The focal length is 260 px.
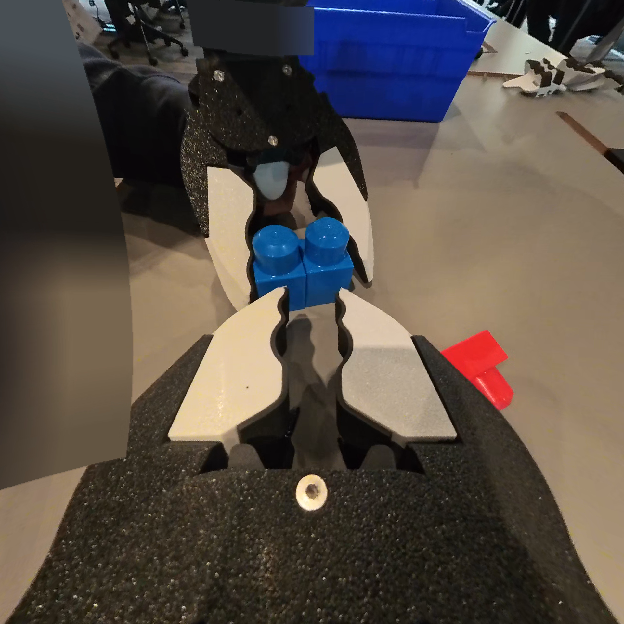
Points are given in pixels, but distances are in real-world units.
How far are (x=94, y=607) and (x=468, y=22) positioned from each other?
22.20 inches

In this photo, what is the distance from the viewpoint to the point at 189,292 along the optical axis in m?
0.197

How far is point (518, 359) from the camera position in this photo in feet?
0.587

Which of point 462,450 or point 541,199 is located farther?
point 541,199

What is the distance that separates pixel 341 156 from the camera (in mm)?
172

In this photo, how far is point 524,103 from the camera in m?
0.442

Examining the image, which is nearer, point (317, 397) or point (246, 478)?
point (246, 478)

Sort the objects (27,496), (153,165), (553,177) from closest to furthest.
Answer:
(27,496) → (153,165) → (553,177)

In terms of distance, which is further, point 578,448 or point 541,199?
point 541,199

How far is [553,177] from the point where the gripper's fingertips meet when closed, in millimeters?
368

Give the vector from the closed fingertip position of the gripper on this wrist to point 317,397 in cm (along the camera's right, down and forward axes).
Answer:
(0.4, 6.2, 1.6)

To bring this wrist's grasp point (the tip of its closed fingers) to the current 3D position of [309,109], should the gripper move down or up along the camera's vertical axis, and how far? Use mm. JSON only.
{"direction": "up", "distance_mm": 114}

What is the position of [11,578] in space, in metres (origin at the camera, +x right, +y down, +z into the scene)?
(-0.127, 0.113, 0.111)

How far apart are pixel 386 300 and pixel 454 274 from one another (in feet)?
0.227

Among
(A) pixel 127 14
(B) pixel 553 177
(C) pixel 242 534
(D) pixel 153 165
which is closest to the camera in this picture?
(C) pixel 242 534

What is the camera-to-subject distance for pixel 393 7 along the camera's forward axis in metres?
0.413

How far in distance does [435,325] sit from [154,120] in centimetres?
26.0

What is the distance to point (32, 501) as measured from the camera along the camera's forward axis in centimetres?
12.5

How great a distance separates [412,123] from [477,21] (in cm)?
11.8

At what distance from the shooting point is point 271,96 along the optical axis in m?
0.154

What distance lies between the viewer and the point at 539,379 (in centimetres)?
17.2

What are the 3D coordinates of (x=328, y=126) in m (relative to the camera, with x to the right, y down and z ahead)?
(0.011, -0.119, 0.168)

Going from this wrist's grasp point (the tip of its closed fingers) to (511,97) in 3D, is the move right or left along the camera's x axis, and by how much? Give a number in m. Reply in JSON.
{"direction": "right", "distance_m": 0.345}

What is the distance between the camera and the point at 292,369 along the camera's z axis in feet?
0.552

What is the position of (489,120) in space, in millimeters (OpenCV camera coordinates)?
(269, -289, 395)

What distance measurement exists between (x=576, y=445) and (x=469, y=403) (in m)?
0.147

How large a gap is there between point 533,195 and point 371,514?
1.238 feet
